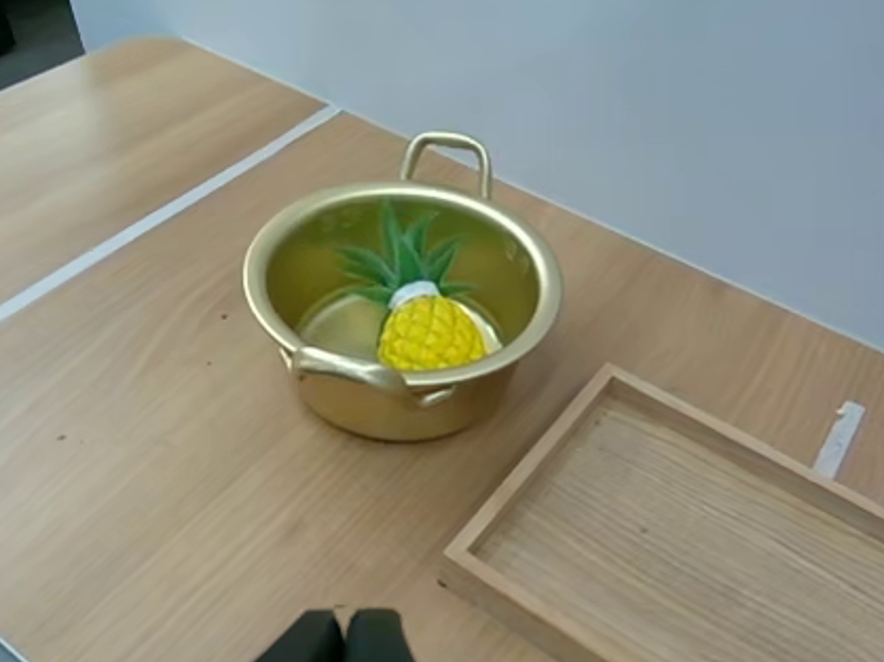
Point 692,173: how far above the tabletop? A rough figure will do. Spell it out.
Six centimetres.
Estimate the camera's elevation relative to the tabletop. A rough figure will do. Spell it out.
Thirty-four centimetres.
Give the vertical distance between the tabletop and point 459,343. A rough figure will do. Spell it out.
Five centimetres.
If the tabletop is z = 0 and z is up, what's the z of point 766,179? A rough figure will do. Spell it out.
Eight centimetres.
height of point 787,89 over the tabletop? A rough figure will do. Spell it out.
Thirteen centimetres.
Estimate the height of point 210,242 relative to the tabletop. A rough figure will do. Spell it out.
Zero centimetres.
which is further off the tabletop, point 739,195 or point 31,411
Point 739,195.
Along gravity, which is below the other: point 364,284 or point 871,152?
Point 364,284.
